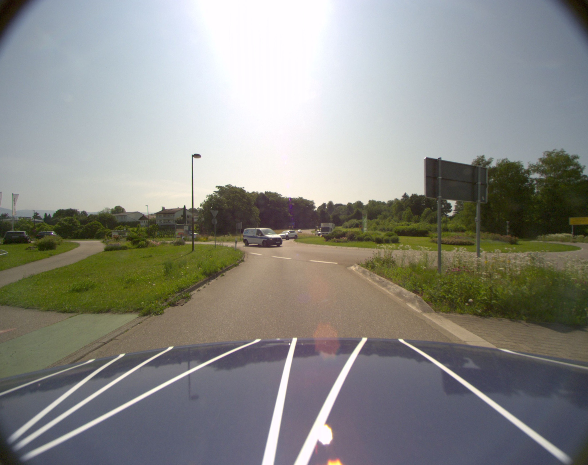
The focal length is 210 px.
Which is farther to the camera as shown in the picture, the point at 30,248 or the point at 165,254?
the point at 30,248

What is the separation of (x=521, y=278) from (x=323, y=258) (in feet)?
26.3

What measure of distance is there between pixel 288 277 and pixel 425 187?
522 cm

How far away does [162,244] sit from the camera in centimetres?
2294

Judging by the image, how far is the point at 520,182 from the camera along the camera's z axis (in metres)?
43.5

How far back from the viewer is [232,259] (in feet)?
34.1

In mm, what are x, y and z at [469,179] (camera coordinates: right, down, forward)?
(5166, -1649, 6112)

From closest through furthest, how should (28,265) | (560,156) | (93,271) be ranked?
1. (93,271)
2. (28,265)
3. (560,156)

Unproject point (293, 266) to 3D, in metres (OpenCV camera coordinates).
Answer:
(-0.06, 1.51, 9.92)

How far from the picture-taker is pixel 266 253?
1541 cm

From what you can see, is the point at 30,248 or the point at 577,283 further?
the point at 30,248

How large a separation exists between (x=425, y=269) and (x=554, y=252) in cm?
1608

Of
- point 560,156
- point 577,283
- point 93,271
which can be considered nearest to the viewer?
point 577,283

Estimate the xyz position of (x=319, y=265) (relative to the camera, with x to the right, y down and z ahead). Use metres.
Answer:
(1.18, 1.47, 9.84)

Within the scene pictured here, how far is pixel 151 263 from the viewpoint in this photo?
43.3 ft

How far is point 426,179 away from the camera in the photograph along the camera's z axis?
5.59 meters

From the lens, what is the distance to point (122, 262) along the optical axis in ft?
43.9

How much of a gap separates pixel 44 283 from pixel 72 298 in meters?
4.55

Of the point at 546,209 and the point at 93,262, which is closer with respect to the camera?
the point at 93,262

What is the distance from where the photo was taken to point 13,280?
921 centimetres

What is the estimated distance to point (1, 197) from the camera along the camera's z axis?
107 feet

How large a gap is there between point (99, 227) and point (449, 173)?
290 ft

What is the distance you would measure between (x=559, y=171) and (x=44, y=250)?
8131 cm
